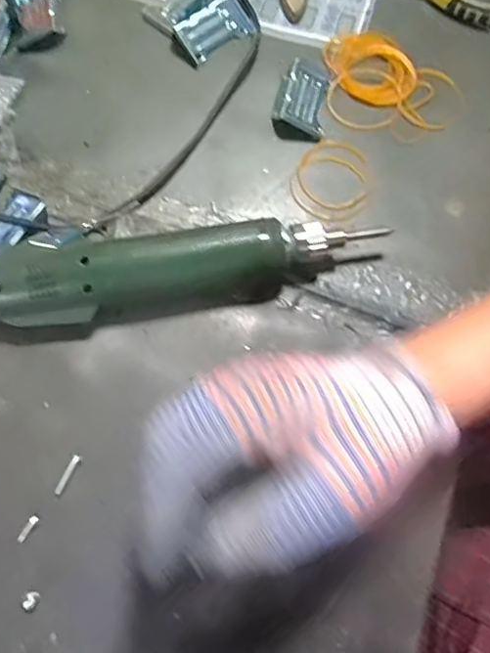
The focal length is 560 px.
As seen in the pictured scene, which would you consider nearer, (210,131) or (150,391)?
(150,391)

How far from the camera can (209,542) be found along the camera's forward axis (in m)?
0.219

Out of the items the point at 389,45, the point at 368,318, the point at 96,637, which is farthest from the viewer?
the point at 389,45

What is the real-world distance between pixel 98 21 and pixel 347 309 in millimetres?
305

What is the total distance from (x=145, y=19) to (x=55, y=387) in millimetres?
302

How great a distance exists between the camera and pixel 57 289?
322 mm

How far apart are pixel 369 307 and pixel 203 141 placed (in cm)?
16.5

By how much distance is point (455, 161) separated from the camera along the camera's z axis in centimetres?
40.5

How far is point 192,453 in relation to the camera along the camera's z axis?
212 millimetres

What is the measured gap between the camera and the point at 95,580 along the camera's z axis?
0.317 m

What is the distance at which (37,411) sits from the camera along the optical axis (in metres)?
0.337

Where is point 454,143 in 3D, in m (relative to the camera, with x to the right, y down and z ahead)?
(0.152, -0.136, 0.410)

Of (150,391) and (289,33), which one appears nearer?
(150,391)

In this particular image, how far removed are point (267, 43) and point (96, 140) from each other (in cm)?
15.9

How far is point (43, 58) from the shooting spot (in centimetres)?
40.3

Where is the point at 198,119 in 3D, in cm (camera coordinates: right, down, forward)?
(-3.5, -15.5, 39.5)

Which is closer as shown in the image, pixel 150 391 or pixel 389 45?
pixel 150 391

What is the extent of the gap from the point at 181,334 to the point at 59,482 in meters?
0.111

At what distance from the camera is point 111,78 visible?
402 millimetres

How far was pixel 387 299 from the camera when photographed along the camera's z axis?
0.374 m

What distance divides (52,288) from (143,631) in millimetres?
188

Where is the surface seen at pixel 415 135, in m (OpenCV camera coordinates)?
(0.125, -0.143, 0.409)

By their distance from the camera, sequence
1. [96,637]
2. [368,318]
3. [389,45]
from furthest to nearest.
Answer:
[389,45]
[368,318]
[96,637]
